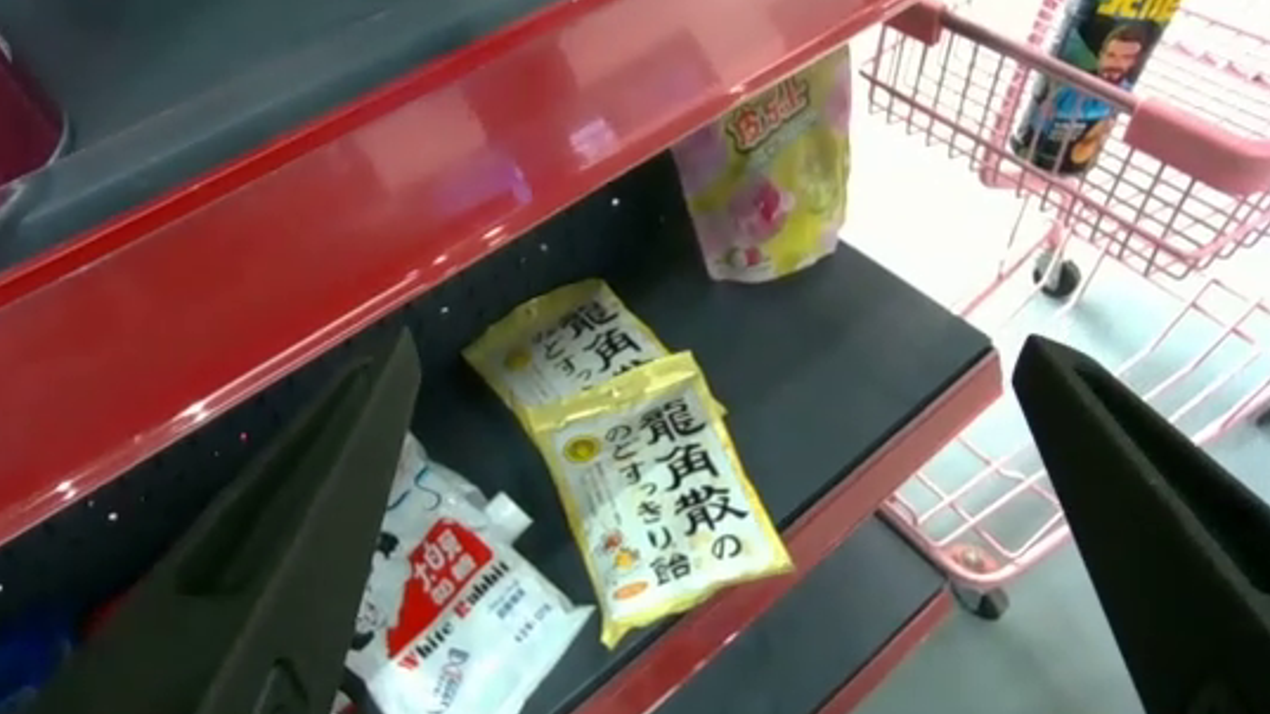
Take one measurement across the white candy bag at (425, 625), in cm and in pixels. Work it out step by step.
Real size ≈ 14.5 cm
Opposite edges: (371, 698), (515, 507)
Apparent size = √((515 − 371)² + (698 − 507)²) = 239 px
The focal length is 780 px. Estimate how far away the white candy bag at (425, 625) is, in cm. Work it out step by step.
Distance = focal length × real size ÷ apparent size = 780 × 14.5 ÷ 239 = 47.3 cm
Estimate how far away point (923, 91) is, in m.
0.594
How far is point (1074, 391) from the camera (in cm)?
10.6
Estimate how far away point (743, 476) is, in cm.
54.6
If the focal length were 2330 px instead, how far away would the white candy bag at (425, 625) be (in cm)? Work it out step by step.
Distance = focal length × real size ÷ apparent size = 2330 × 14.5 ÷ 239 = 141.4 cm
